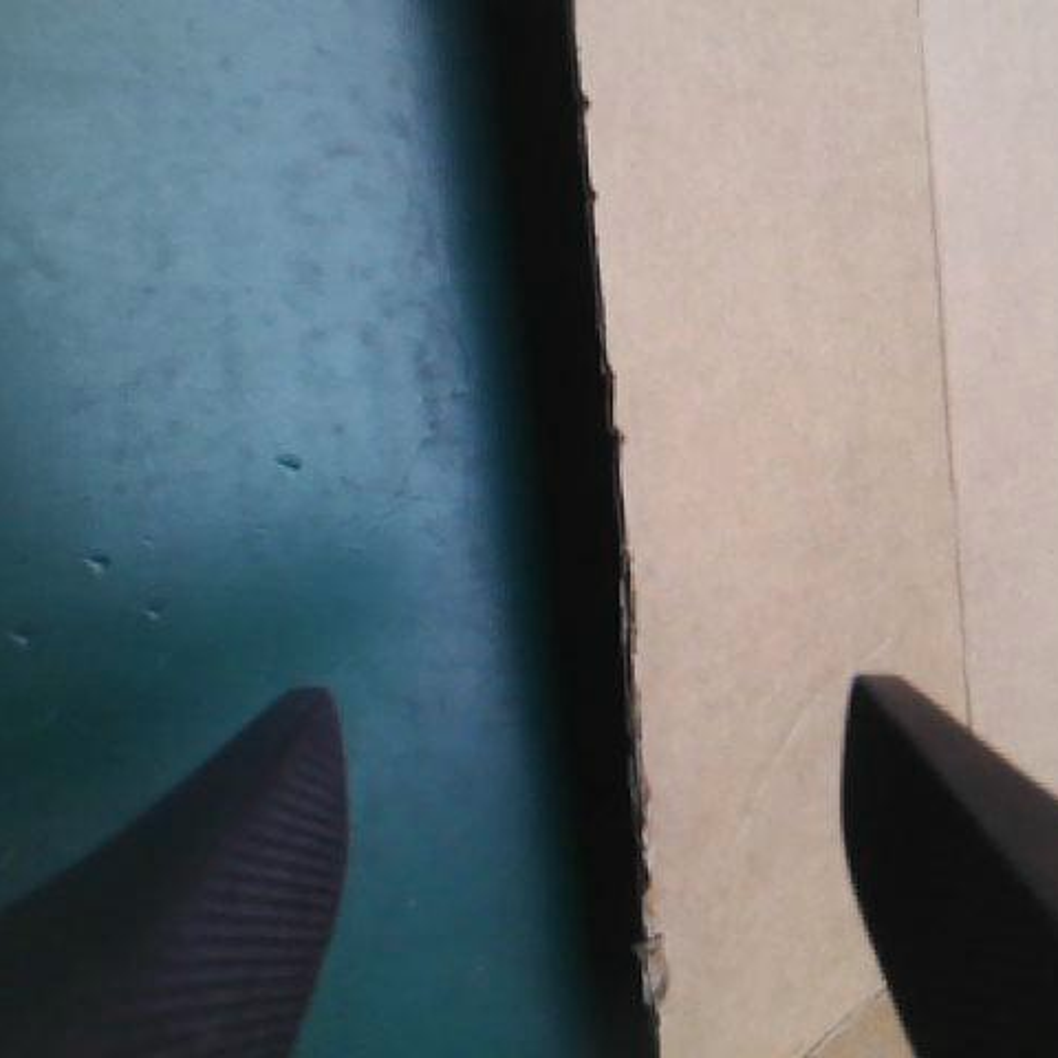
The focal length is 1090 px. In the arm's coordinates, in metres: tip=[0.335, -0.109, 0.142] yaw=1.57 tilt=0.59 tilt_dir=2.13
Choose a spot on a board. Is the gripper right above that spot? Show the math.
Board: pixel (814, 441)
Going straight down, the gripper lands at: (385, 647)
Offset right in the picture ≈ 0.082 m
Offset up in the picture ≈ 0.031 m
Picture right, in the arm's axes = (cos(yaw), sin(yaw)) = (cos(1.57), sin(1.57)) = (0.001, 1.000)
Picture up, in the arm's axes = (-sin(yaw), cos(yaw)) = (-1.000, 0.001)
Move = offset right × picture right + offset up × picture up = 0.082 × (0.001, 1.000) + 0.031 × (-1.000, 0.001) = (-0.031, 0.082) m
Target = tip + move = (0.335, -0.109) + (-0.031, 0.082) = (0.304, -0.027) m
Length of the move = √((-0.031)² + 0.082²) = 0.088 m
Lined up (within 0.02 m)? 0.088 ≥ 0.02, so no
